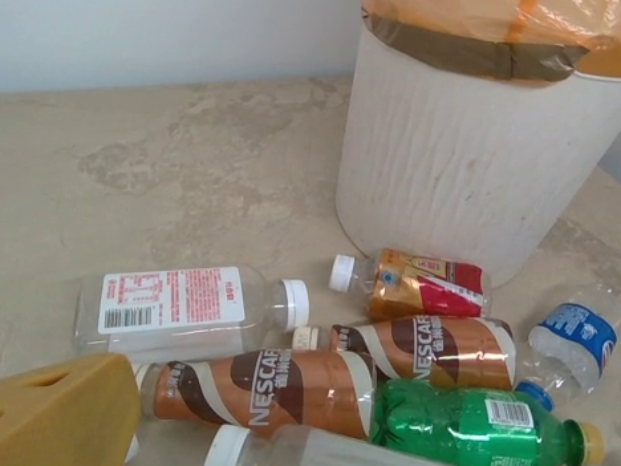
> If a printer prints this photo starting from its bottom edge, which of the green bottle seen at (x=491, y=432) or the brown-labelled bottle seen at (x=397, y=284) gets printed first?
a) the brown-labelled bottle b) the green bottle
b
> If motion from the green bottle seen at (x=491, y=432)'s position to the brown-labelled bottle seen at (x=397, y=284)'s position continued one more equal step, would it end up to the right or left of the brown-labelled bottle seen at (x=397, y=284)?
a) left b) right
a
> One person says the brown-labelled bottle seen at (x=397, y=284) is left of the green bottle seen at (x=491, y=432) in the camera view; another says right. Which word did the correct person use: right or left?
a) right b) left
b
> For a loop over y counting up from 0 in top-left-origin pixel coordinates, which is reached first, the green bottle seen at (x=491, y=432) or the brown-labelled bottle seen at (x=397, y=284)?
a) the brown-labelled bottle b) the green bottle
a
